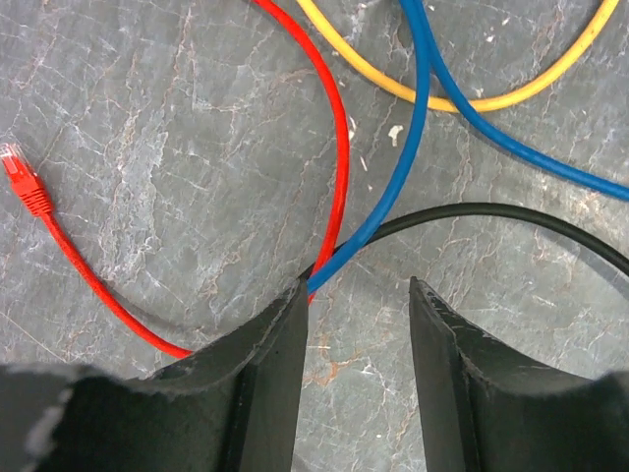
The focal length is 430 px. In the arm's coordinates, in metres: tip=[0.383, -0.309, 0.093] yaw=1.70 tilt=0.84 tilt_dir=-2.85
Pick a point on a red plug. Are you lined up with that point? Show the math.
Red plug: at (14, 167)
Going straight down, the gripper lands at: (387, 264)
Gap right in the picture ≈ -0.225 m
Gap up in the picture ≈ 0.056 m
Picture right, in the arm's axes = (cos(yaw), sin(yaw)) = (cos(1.70), sin(1.70)) = (-0.129, 0.992)
Picture up, in the arm's axes = (-sin(yaw), cos(yaw)) = (-0.992, -0.129)
Move = gap right · picture right + gap up · picture up = -0.225 · (-0.129, 0.992) + 0.056 · (-0.992, -0.129) = (-0.027, -0.230) m
Target = tip + move = (0.383, -0.309) + (-0.027, -0.230) = (0.356, -0.539) m
Length of the move = √((-0.027)² + (-0.230)²) = 0.232 m
Lined up (within 0.02 m)? 0.232 ≥ 0.02, so no
